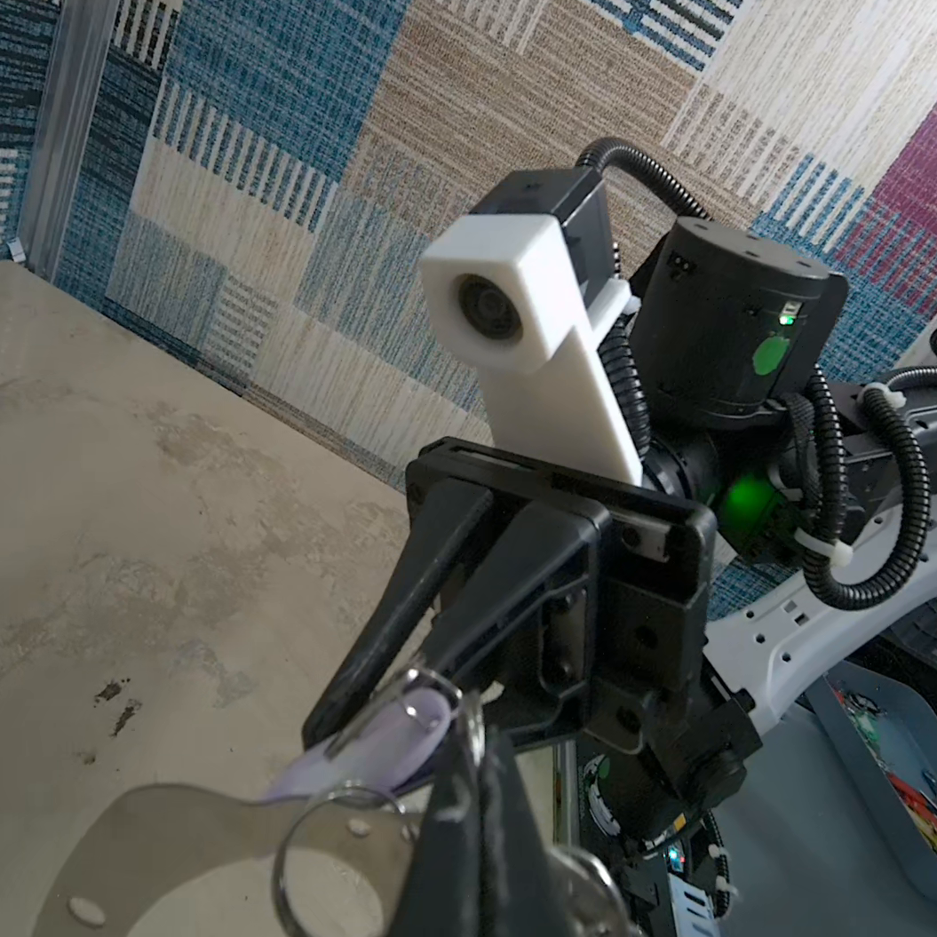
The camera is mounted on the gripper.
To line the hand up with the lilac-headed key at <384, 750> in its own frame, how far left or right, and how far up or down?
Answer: Left 2 cm, then down 3 cm.
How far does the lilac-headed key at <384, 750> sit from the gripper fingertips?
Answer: 4 cm.
